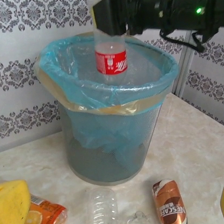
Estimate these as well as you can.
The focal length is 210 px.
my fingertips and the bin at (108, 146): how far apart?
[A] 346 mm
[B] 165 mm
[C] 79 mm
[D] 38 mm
A

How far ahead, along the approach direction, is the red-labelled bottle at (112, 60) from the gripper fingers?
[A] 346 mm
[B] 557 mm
A

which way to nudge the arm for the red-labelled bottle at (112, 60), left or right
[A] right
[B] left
B

